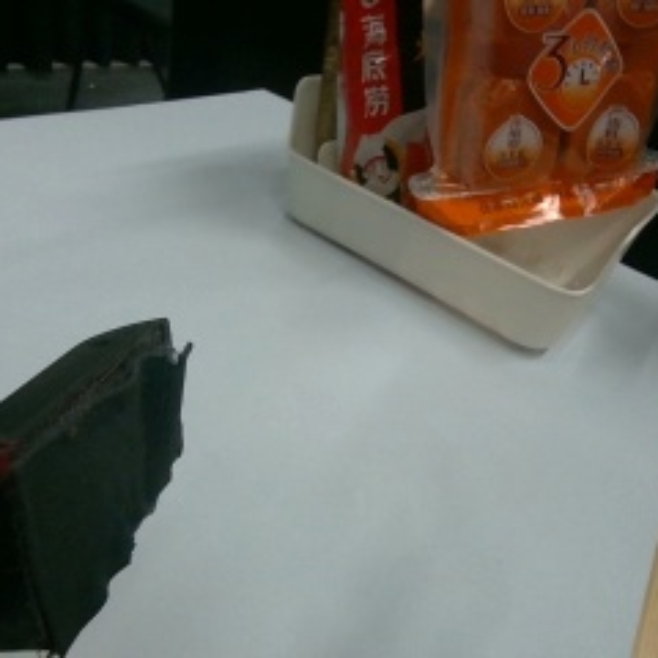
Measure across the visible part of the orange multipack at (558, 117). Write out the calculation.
Actual size ~ 13.4 cm
Endpoints: (429, 117), (653, 117)
Size in pixels = 653 - 429 = 224 px
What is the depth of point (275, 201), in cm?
44.2
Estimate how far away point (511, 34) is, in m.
0.31
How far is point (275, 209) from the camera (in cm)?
43.2
